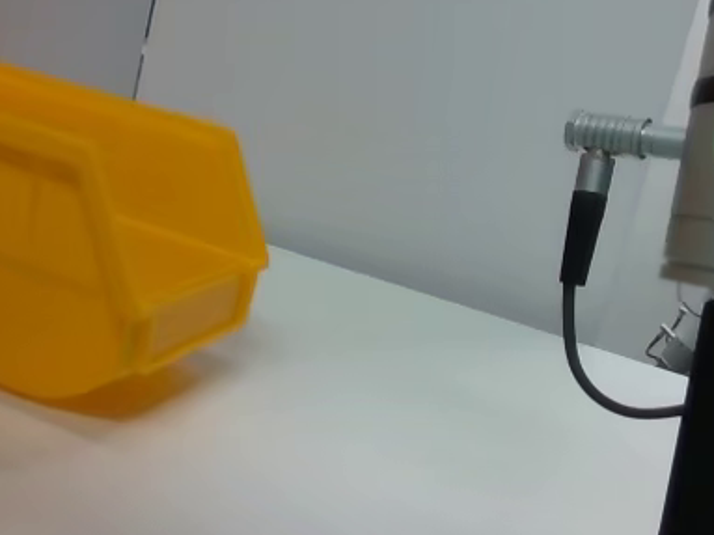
Q1. Depth to the yellow bin at <17, 241>, please. Tell me briefly.
A1. Its depth is about 47.0 cm.

Q2. Estimate depth: pixel <131, 452>. Tell me briefly.
A2. That's 47.0 cm.

Q3. How far would I have to move to get from pixel <222, 314> to the yellow bin at <17, 241> in a straight line? Tell me briefly.
A3. ~11.7 cm

Q4. What is the depth value of pixel <73, 189>? Tell me briefly.
A4. I'd estimate 45.4 cm.

Q5. please estimate depth for pixel <496, 375>
Tell me briefly.
A5. The camera is 70.1 cm from pixel <496, 375>.

Q6. Of pixel <459, 276> and pixel <222, 314>, is the latter farther from the camera?
A6. No.

Q7. What distance separates pixel <228, 159> from the camera? Tell me briefly.
A7. Looks like 56.9 cm.

Q8. Camera-to-pixel <120, 356> range? Tell me briefly.
A8. Maybe 46.6 cm.

